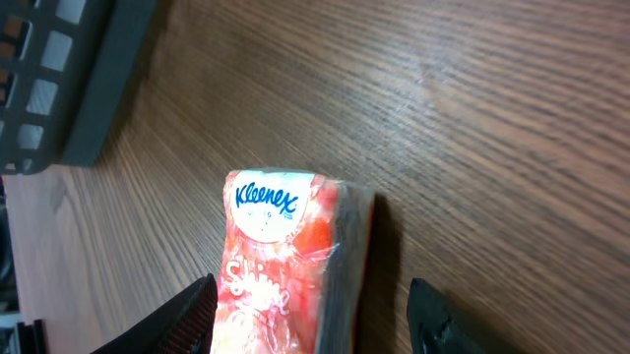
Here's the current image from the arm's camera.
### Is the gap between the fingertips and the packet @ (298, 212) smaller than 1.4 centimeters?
no

